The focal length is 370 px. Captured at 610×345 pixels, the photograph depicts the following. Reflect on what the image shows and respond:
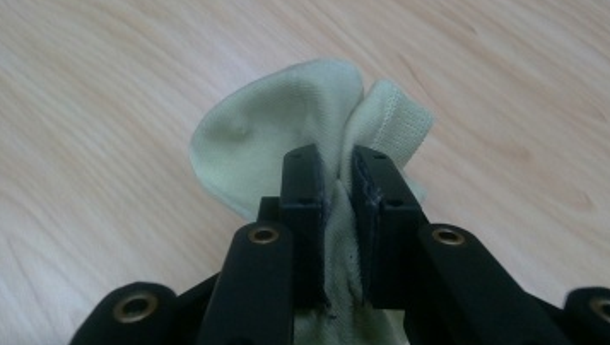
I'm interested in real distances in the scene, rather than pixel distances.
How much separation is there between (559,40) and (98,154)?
31.0 cm

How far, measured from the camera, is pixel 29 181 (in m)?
0.180

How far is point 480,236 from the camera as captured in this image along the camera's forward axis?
200 millimetres

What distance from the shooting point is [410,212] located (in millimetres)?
73

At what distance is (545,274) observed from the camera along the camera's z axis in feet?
0.648

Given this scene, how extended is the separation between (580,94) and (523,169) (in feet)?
0.259

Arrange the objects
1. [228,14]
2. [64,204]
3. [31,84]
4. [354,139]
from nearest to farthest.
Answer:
[354,139], [64,204], [31,84], [228,14]

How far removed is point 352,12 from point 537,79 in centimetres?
13.0

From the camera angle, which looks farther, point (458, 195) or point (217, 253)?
point (458, 195)

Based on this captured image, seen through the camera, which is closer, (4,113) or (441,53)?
(4,113)

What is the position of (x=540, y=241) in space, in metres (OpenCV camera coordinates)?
(0.128, 0.037, 0.204)

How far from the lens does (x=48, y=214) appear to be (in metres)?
0.176

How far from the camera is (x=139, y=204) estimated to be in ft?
0.601

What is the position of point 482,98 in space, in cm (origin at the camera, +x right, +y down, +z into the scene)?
(11.2, -4.7, 23.5)

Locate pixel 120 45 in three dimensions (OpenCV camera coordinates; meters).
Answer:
(-0.110, -0.076, 0.216)

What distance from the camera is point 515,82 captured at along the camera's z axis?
0.799ft

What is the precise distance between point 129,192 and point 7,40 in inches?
4.83

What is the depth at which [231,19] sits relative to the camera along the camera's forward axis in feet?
0.765

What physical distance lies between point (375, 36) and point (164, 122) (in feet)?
0.471

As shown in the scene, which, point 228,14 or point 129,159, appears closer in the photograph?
point 129,159

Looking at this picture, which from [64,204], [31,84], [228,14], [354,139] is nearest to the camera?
[354,139]

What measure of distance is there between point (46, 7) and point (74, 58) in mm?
45

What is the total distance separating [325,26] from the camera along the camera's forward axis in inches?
9.49
